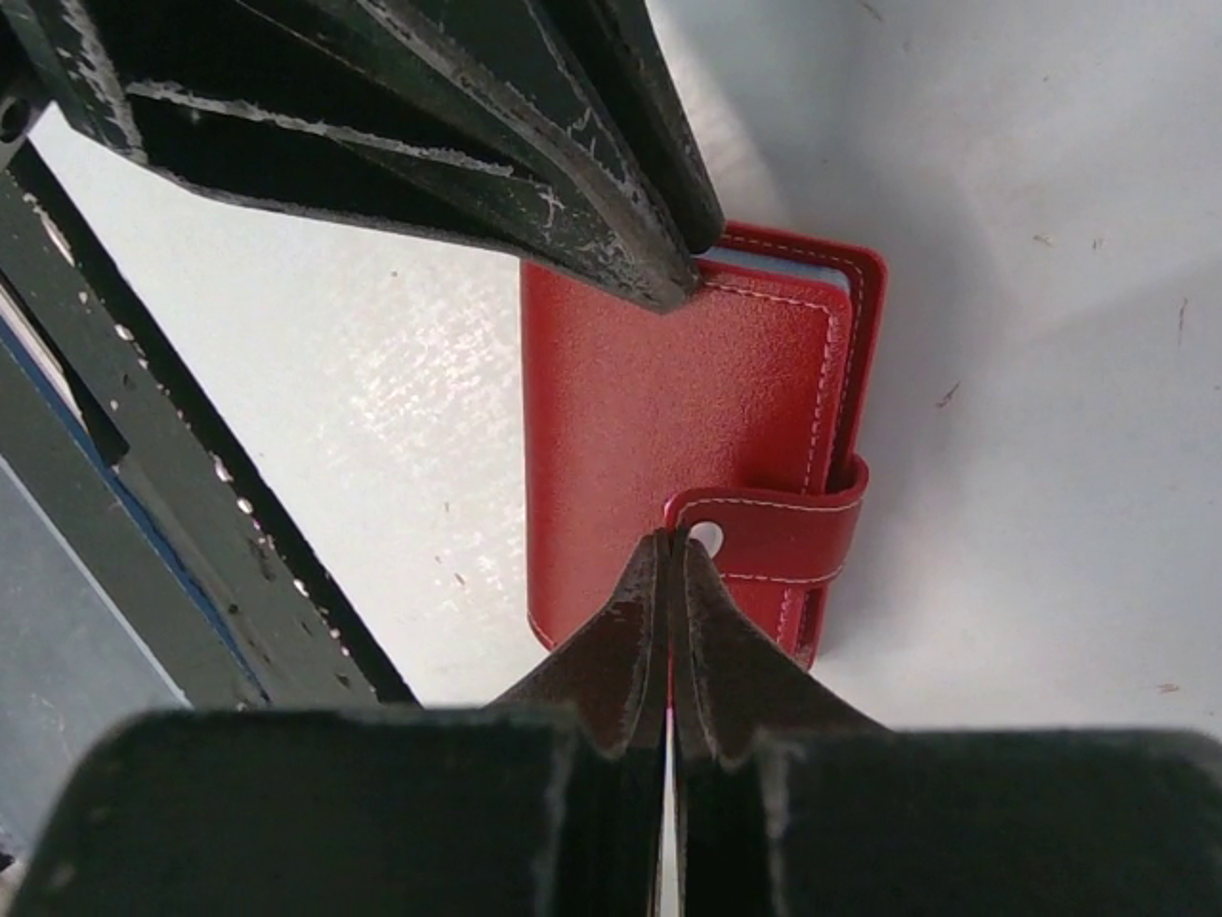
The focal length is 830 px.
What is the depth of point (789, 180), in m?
0.16
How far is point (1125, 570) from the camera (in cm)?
16.1
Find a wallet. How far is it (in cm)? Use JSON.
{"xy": [697, 402], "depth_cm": 15.2}
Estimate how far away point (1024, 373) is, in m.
0.15
